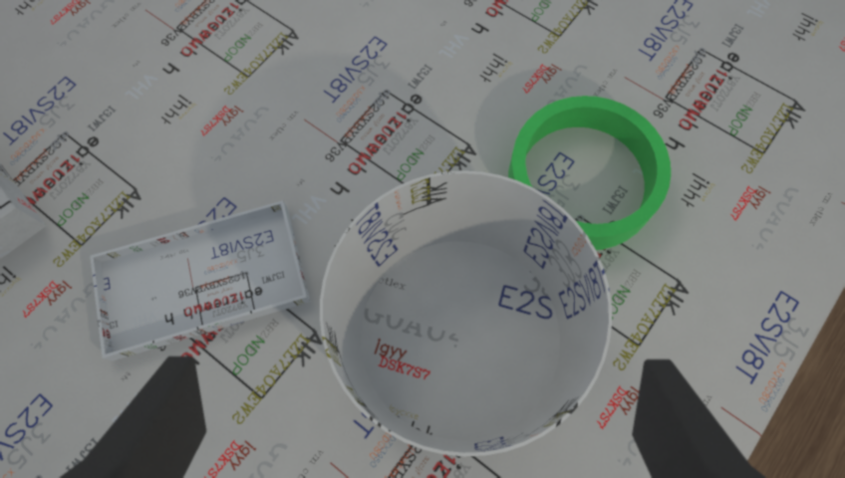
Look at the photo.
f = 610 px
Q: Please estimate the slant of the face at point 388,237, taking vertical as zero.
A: 6°.
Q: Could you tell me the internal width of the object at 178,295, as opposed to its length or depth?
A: 6.0 cm.
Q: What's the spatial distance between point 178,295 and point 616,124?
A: 28.3 cm.
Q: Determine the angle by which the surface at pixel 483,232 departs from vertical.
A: 10°.
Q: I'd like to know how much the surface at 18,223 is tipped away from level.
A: 90°.
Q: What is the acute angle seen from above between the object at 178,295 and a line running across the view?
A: 17°.
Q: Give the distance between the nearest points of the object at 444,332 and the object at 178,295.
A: 3.0 cm.
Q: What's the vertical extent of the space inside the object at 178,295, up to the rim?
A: 0.9 cm.
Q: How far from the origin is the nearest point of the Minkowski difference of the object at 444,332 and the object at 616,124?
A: 1.7 cm.
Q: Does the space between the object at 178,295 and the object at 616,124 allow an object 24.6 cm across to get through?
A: No.
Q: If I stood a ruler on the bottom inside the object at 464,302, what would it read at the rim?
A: 7.7 cm.
